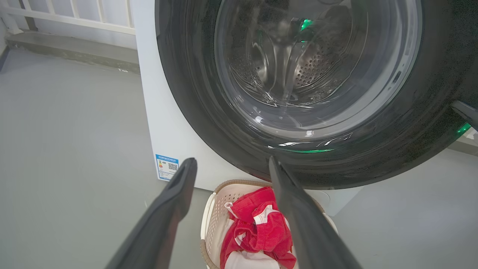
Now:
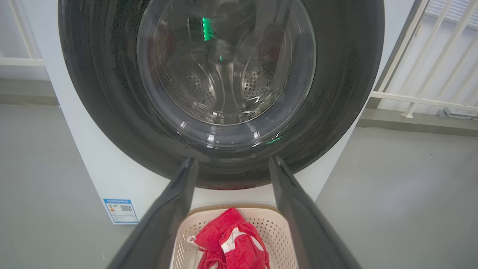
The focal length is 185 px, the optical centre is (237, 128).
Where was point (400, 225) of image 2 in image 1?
[433, 246]
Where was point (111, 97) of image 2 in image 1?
[187, 64]
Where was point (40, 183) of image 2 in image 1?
[101, 133]
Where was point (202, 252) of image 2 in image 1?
[232, 221]
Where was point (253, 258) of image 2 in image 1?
[282, 235]
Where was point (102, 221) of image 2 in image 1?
[149, 174]
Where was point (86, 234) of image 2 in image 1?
[135, 183]
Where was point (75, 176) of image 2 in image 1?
[129, 132]
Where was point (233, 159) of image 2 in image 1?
[280, 141]
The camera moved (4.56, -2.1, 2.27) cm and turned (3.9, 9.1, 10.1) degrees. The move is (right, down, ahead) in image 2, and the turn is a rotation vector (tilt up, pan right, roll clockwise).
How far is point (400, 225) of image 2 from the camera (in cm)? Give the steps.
Same point in image 1: (433, 246)
Lens distortion: too large to triangulate
Estimated depth ≈ 63.0 cm
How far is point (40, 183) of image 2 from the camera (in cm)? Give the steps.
Same point in image 1: (101, 133)
Lens distortion: too large to triangulate
Estimated depth ≈ 62.4 cm
